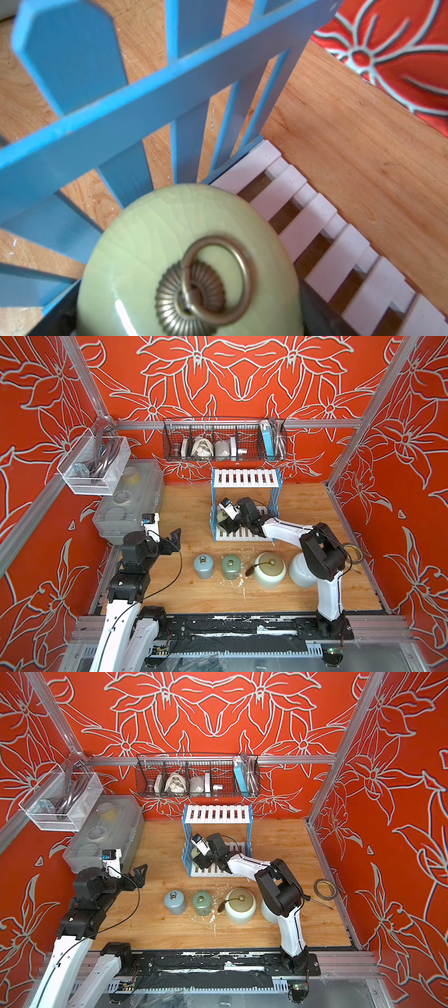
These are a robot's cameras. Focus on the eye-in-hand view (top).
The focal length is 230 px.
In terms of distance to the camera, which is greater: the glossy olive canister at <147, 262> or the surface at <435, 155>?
surface at <435, 155>
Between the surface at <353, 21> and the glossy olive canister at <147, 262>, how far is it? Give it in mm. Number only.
383
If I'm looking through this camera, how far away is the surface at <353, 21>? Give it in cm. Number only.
32.6
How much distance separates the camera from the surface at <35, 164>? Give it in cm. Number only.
5.4
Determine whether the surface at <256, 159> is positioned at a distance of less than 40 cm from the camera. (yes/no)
yes
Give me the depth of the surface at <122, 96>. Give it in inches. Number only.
2.5
